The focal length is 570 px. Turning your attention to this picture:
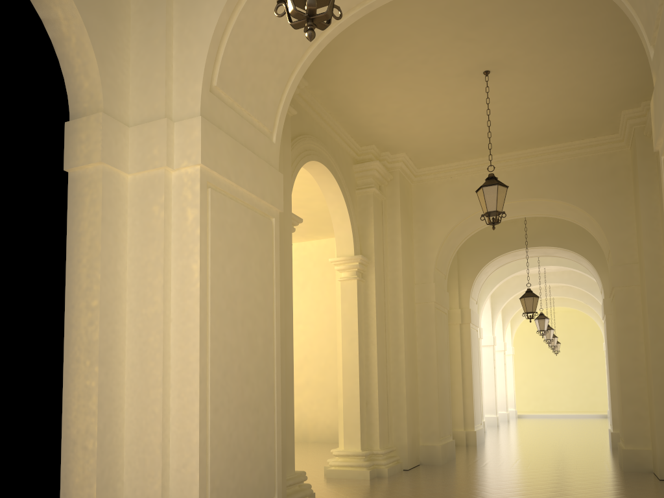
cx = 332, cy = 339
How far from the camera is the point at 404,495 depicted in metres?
8.83

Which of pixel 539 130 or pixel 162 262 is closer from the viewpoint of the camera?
pixel 162 262

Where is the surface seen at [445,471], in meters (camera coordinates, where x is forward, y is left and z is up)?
(11.28, -2.25, -2.62)

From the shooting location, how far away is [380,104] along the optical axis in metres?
9.89

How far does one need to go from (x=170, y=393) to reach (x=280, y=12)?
12.2ft

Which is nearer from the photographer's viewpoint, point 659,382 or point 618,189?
point 659,382

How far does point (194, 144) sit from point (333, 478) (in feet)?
23.8

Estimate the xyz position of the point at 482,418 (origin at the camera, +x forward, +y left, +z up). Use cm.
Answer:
(2148, -570, -299)

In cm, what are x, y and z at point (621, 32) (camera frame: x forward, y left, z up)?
(802, -409, 433)

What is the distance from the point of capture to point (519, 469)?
37.3ft

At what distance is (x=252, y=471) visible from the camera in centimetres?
539

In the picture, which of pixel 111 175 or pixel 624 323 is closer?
pixel 111 175

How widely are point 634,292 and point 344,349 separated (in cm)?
575

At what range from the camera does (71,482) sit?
4.66m

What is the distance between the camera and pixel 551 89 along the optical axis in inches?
374

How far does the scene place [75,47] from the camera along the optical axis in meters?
4.82

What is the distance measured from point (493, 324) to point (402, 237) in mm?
14482

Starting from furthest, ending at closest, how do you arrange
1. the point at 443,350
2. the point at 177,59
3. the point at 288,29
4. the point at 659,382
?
the point at 443,350
the point at 659,382
the point at 288,29
the point at 177,59

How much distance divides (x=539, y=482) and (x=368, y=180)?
6633mm

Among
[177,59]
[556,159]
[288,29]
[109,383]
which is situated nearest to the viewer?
[109,383]

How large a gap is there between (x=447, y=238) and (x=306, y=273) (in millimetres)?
7124

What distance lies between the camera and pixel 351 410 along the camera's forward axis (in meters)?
11.0

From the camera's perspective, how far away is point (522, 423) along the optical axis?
86.5 ft
